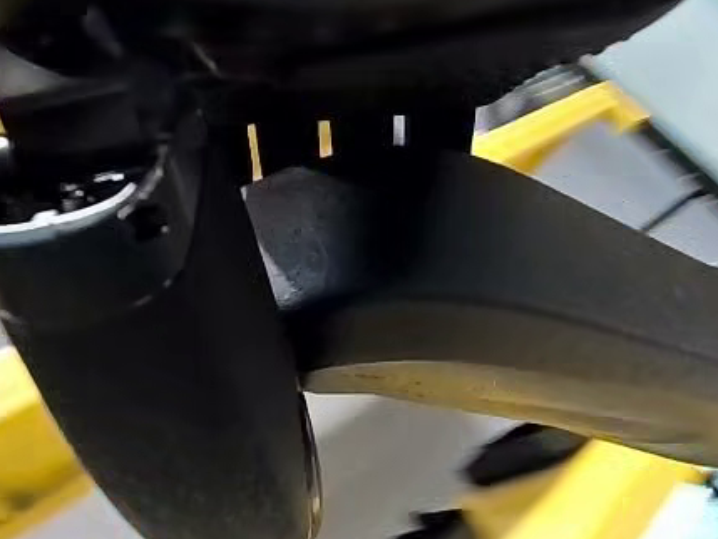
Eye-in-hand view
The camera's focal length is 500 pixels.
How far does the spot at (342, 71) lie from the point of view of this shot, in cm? ~6.2 centimetres
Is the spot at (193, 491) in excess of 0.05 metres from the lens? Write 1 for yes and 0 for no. 1
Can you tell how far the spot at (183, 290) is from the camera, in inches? ~2.3 inches
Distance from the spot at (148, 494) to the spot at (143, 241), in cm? ~4.2 centimetres
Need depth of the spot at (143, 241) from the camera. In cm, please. ~5.5 centimetres
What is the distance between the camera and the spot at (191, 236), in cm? ~5.9 centimetres
